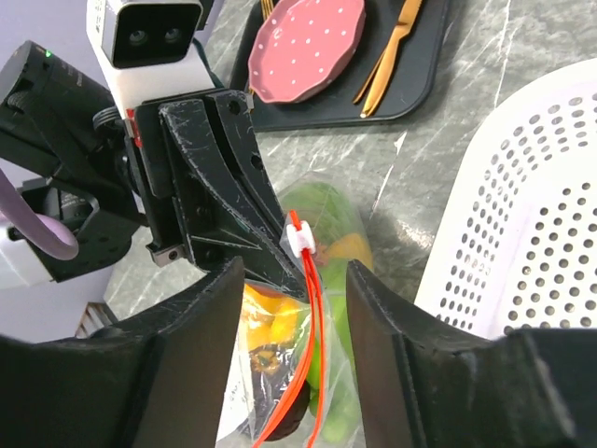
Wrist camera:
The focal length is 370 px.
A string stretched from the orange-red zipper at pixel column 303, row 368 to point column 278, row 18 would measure 0.532 metres.
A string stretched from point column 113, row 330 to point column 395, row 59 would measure 0.413 metres.
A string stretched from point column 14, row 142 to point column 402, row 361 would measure 0.257 metres.
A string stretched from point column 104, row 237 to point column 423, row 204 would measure 0.275 metres.
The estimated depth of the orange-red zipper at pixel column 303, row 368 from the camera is 0.180 metres.
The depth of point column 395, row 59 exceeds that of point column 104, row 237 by 0.136 metres.
